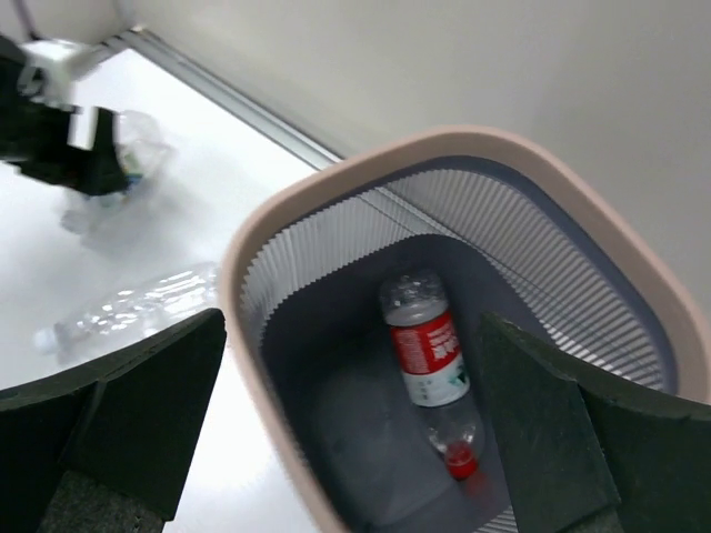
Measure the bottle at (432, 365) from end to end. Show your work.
True span ≈ 20.8 cm
Edge pixels: (405, 274), (467, 477)
Apparent span = √((467 - 405)² + (477 - 274)²) = 212 px
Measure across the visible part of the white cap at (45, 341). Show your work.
True span ≈ 3.1 cm
Edge pixels: (43, 328), (49, 355)
Apparent span = √((49 - 43)² + (355 - 328)²) = 28 px
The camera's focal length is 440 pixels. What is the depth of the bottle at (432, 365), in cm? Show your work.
Distance = focal length × true span / apparent span = 440 × 20.8 / 212 = 43.2 cm
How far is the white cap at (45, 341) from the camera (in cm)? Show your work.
Distance = focal length × true span / apparent span = 440 × 3.1 / 28 = 48.7 cm
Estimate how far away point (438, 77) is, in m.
0.493
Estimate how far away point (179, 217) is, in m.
0.618
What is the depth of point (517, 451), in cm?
10.9
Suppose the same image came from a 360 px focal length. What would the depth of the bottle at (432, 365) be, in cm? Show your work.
Distance = focal length × true span / apparent span = 360 × 20.8 / 212 = 35.3 cm
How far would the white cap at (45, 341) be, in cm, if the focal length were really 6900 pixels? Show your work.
Distance = focal length × true span / apparent span = 6900 × 3.1 / 28 = 763.9 cm
